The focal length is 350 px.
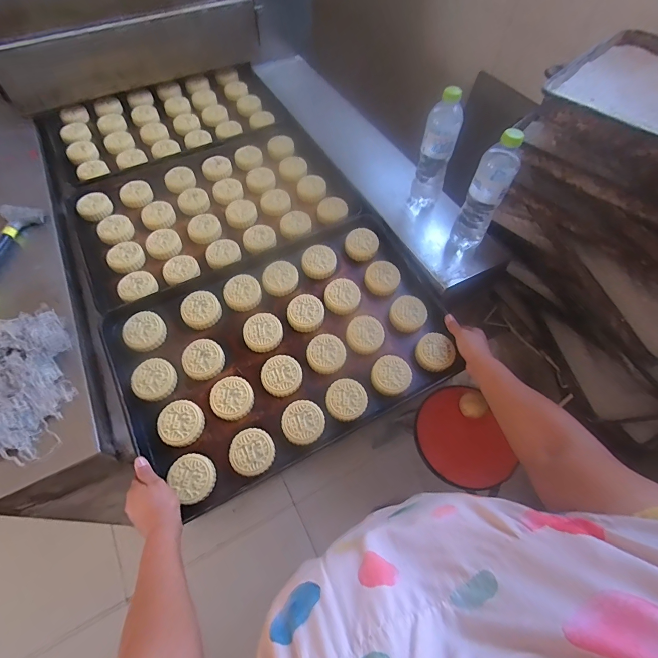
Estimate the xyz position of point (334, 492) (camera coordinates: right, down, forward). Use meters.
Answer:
(0.023, 0.637, 1.379)

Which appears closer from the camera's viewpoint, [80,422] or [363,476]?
[80,422]

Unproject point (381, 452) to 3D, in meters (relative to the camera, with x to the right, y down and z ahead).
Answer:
(0.210, 0.494, 1.418)

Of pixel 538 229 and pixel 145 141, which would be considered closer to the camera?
pixel 538 229

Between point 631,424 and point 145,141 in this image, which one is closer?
point 631,424

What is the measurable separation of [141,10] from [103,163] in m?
0.43

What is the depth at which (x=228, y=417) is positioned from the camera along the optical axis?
23.35 inches

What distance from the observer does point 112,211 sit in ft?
2.72

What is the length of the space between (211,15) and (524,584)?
1.30 metres

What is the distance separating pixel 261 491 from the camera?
132.1cm

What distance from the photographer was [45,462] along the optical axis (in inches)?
20.37

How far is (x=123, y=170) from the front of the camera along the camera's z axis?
89.4 centimetres

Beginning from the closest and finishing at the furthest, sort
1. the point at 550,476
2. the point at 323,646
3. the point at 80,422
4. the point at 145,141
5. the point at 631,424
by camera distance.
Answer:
the point at 323,646 < the point at 550,476 < the point at 80,422 < the point at 631,424 < the point at 145,141

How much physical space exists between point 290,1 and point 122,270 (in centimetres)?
98.8

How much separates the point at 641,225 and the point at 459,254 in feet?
0.99

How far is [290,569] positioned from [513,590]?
48.30 inches

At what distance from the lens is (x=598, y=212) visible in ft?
2.21

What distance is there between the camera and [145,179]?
35.10 inches

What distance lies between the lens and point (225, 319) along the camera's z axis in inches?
26.94

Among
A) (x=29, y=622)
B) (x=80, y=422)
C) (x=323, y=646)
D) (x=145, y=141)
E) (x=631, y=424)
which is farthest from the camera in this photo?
(x=29, y=622)

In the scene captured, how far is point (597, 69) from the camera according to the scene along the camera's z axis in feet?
2.21

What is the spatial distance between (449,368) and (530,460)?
0.816 ft

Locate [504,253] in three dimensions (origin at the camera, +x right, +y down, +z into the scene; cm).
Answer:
(42.8, -18.3, 86.2)
